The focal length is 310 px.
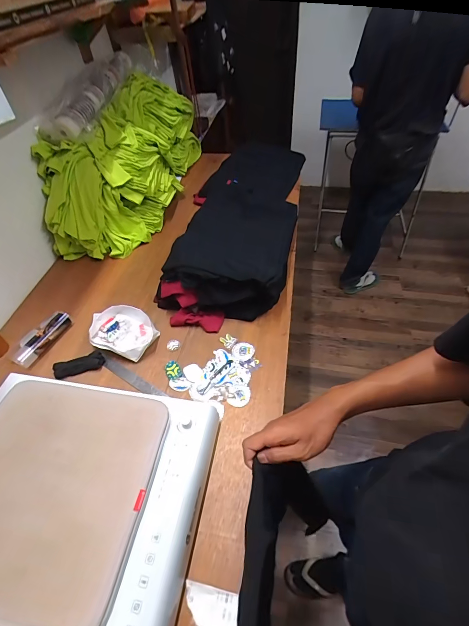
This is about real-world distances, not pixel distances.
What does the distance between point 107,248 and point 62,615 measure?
0.994 m

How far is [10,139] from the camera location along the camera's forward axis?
1.012 meters

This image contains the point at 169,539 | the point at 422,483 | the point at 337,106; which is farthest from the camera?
the point at 337,106

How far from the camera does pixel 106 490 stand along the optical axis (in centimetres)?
60.2

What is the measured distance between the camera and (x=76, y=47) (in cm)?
114.0

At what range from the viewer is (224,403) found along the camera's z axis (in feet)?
2.602

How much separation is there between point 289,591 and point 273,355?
916mm

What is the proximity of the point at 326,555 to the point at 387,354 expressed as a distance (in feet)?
3.331

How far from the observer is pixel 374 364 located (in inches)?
67.49

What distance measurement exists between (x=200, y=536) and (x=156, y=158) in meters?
1.206

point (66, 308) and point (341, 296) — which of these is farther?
point (341, 296)

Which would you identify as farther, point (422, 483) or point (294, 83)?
point (294, 83)

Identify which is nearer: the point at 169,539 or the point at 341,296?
the point at 169,539

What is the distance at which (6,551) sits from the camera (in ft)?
1.723

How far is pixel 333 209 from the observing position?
2.464 meters

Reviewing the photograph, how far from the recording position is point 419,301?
79.42 inches

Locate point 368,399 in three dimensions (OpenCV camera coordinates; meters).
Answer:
(0.184, 0.118, 0.428)

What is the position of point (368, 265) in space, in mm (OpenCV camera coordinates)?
(917, -328, 2135)

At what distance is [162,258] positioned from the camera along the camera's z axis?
3.845 feet

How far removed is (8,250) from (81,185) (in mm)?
331

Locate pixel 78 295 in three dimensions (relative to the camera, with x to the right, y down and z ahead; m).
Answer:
(-0.534, -0.058, 1.075)

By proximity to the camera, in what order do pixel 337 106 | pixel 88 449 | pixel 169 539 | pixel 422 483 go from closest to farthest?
pixel 422 483 < pixel 169 539 < pixel 88 449 < pixel 337 106

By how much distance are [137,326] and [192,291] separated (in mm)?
210
